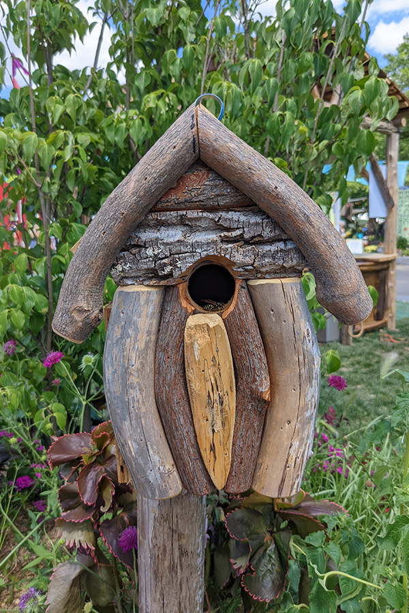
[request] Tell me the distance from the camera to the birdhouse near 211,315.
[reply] 465 mm
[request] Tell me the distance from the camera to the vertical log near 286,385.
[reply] 476 mm
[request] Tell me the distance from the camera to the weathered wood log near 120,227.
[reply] 444 mm
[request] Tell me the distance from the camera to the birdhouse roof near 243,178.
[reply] 435 mm
